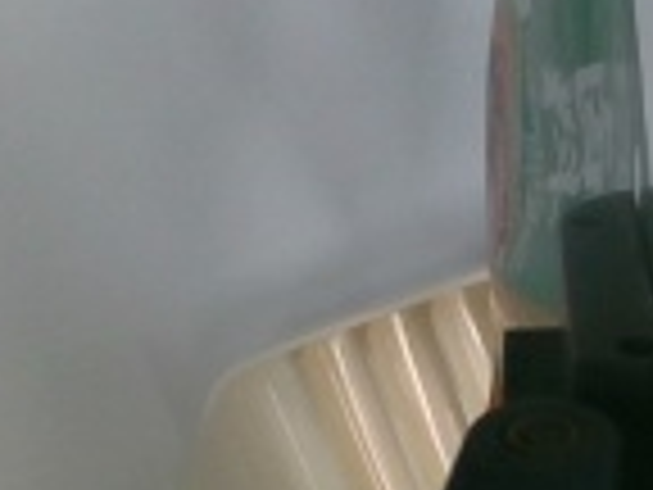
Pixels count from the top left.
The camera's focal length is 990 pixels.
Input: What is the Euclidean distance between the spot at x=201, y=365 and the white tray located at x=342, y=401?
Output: approximately 0.059 m
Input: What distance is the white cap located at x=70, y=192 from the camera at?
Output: There isn't a white cap in this view.
